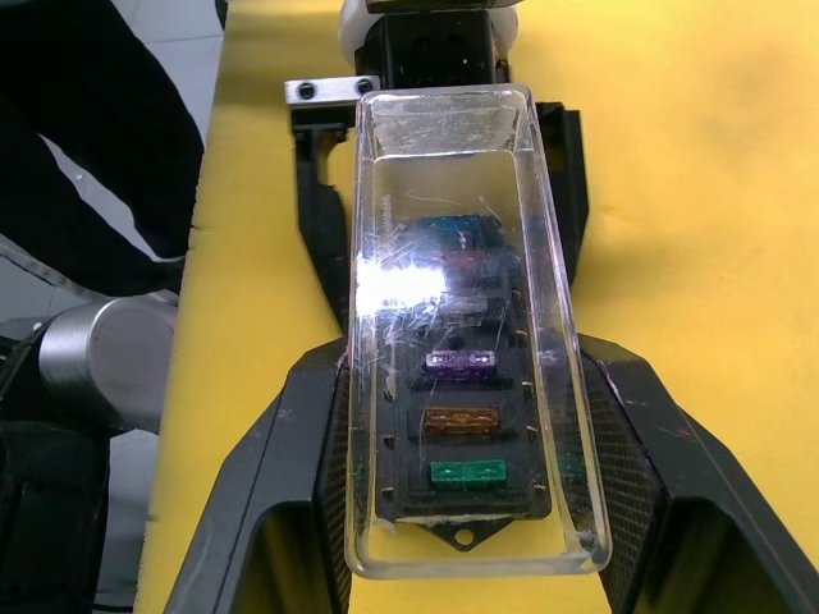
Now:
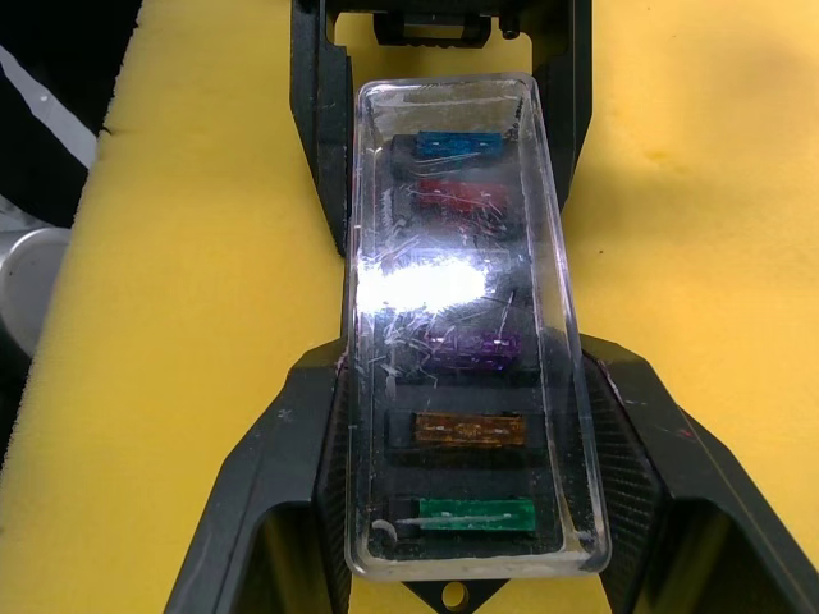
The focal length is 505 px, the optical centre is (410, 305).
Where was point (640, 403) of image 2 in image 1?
on the gripper
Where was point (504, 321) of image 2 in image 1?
moved
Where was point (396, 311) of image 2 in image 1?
moved
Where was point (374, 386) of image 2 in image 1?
moved
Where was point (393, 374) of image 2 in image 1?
moved
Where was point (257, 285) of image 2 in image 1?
[313, 333]
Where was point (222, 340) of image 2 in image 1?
hidden
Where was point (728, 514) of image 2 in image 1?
on the gripper
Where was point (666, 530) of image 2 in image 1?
on the gripper
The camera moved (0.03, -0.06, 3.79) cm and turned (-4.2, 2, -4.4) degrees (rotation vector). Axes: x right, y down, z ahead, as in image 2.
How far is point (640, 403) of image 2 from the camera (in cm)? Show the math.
Match in image 1: it moves with the camera, so can't triangulate
Depth by eye ≈ 7.2 cm
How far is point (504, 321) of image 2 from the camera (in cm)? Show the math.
Match in image 1: it moved, so can't triangulate
Depth by eye ≈ 9.4 cm
